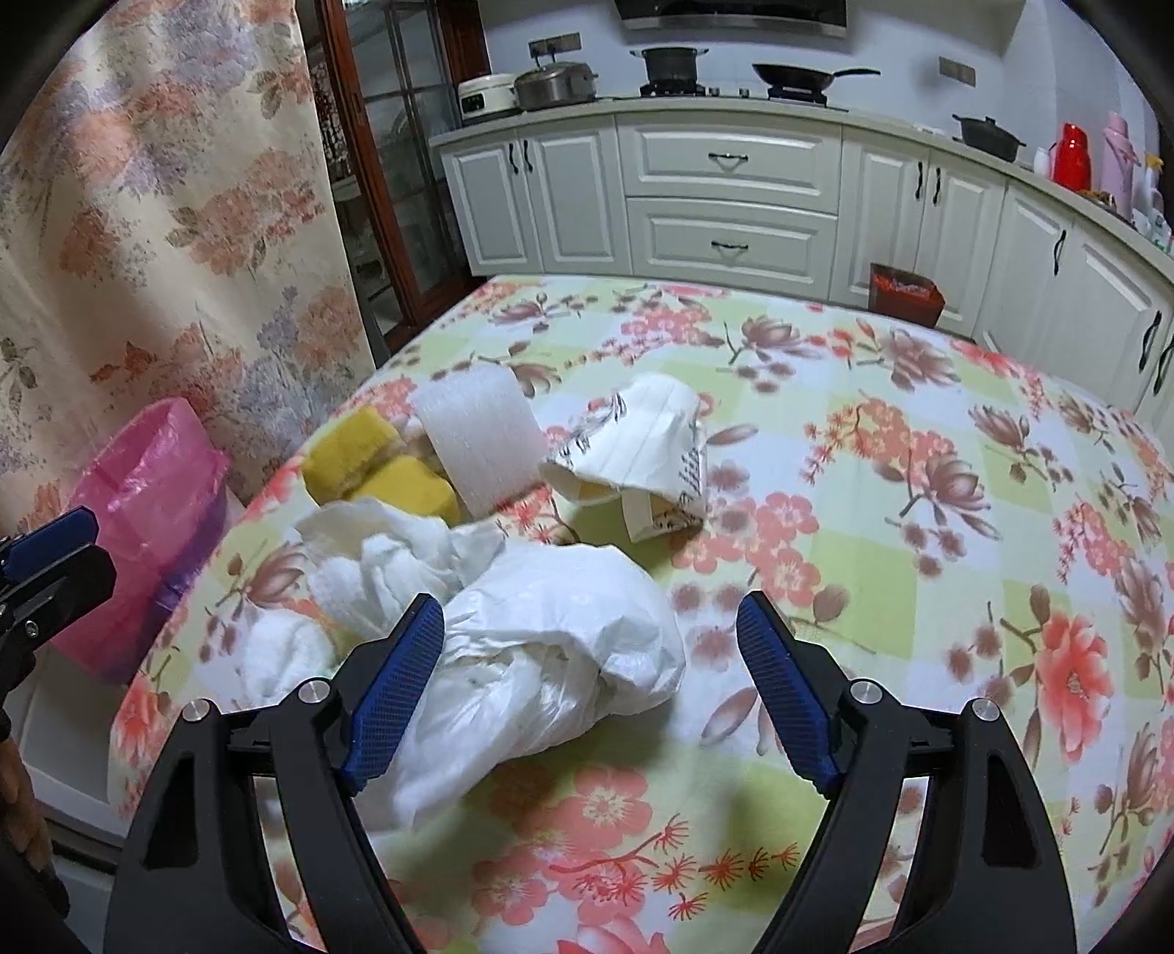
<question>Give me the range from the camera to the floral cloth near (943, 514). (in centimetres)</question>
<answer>18</answer>
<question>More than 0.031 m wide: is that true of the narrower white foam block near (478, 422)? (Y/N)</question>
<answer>Y</answer>
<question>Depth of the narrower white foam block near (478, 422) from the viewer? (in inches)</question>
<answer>8</answer>
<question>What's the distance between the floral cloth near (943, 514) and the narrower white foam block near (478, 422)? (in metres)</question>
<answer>0.24</answer>
